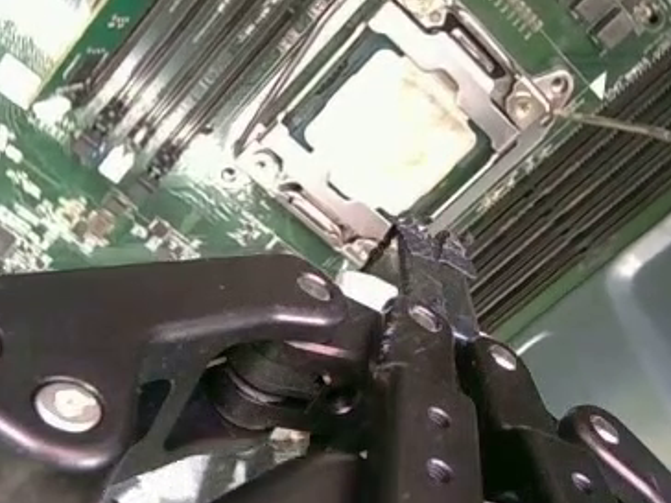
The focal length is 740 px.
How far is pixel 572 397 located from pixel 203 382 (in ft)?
0.521

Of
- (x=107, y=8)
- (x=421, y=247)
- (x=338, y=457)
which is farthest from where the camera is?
(x=107, y=8)

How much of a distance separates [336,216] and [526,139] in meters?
0.066

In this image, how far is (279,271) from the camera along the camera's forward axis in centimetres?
11.3

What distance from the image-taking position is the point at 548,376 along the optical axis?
247 millimetres

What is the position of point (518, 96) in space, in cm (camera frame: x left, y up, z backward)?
(-5.6, 4.7, -22.6)

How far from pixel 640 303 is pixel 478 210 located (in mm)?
62

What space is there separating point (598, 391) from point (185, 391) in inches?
6.48

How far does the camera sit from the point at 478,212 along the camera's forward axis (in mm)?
251

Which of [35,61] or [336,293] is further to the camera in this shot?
[35,61]

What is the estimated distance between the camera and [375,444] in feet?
0.279

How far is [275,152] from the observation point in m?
0.235

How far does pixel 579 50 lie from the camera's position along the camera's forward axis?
0.225 metres

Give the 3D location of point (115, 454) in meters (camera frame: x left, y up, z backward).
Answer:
(0.021, -0.019, -0.069)

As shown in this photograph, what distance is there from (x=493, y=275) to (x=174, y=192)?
0.374 ft

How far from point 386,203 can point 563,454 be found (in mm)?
152

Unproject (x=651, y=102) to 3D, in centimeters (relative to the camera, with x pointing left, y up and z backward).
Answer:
(-10.0, 4.7, -23.0)

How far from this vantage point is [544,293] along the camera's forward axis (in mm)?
263

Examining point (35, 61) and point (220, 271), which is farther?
point (35, 61)

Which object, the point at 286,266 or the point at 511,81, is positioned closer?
the point at 286,266

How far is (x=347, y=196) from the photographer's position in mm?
241

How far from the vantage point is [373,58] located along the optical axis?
22.0cm

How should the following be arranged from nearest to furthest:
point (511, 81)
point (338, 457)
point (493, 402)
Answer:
1. point (338, 457)
2. point (493, 402)
3. point (511, 81)
